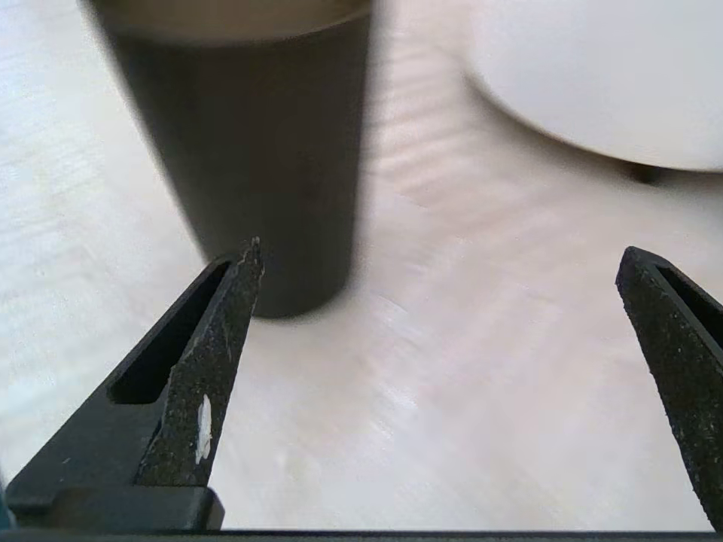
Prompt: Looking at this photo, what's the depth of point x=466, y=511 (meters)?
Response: 0.158 meters.

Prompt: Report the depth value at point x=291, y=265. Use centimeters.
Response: 18.8 centimeters.

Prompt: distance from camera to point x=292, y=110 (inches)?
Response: 5.4 inches.

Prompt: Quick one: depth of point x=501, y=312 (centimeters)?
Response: 21.1 centimeters.

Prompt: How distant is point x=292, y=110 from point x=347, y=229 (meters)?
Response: 0.062 meters.

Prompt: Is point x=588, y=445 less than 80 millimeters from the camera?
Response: Nope.

